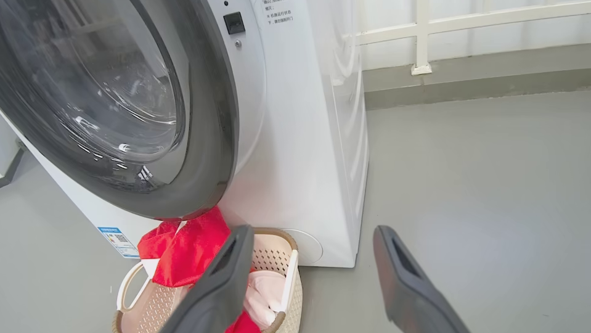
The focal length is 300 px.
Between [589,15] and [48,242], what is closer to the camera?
[48,242]

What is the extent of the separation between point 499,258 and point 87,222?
121.9cm

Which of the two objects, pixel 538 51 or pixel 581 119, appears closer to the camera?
pixel 581 119

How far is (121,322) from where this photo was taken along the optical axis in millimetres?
467

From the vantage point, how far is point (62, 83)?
0.533 m

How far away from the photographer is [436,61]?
1328 millimetres

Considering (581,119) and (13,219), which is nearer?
(581,119)

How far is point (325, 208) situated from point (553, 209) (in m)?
0.526

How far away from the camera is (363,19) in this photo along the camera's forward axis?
1289 mm

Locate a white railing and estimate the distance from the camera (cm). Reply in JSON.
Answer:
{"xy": [421, 18], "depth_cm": 119.9}

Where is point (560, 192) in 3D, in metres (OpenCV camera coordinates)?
(0.608, 0.056, 0.668)

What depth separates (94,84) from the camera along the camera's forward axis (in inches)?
21.07

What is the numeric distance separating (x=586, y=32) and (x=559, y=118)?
1.823ft

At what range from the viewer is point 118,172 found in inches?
20.64

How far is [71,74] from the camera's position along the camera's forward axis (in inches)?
20.87

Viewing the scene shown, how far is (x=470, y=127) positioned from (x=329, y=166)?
2.412 feet

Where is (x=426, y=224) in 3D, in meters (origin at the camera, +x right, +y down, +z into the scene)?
(0.300, 0.132, 0.681)

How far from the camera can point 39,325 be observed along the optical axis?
2.280 feet
